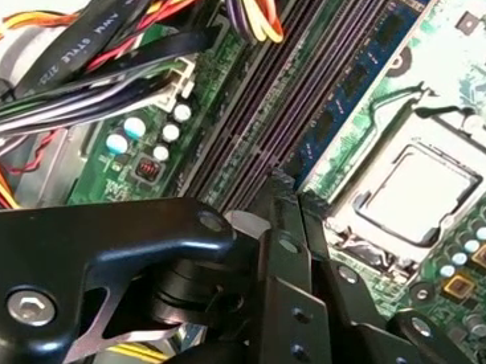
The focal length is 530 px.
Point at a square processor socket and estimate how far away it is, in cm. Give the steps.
Pixel: (423, 176)
Opposite edges: (374, 244), (458, 132)
Span in pixels = √((458 − 374)² + (244 − 132)²) = 140 px
True span ≈ 5.4 cm
Depth = focal length × true span / span in pixels = 530 × 5.4 / 140 = 20.4 cm
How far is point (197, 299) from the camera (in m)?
0.111
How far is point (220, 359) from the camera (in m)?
0.084
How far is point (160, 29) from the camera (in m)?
0.150
